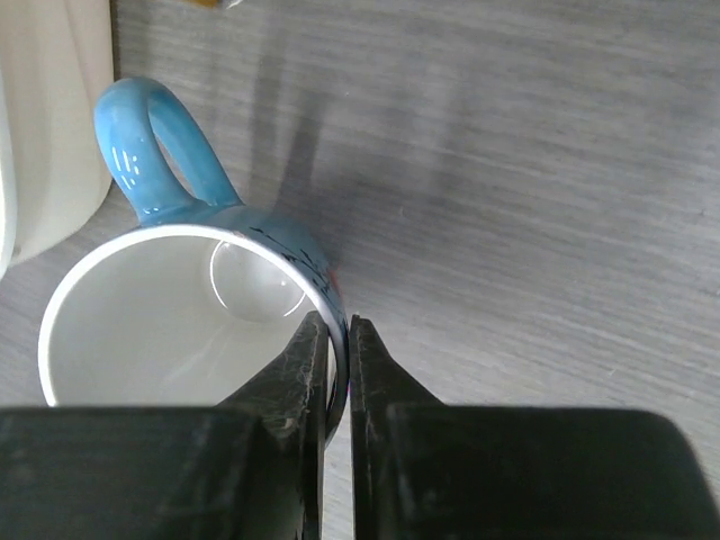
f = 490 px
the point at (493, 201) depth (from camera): 19.1 centimeters.
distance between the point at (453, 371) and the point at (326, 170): 10.4 centimeters.
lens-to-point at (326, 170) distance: 21.1 centimeters.
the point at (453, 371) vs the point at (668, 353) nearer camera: The point at (668, 353).
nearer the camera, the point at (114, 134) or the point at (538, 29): The point at (114, 134).
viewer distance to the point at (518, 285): 19.5 centimeters.
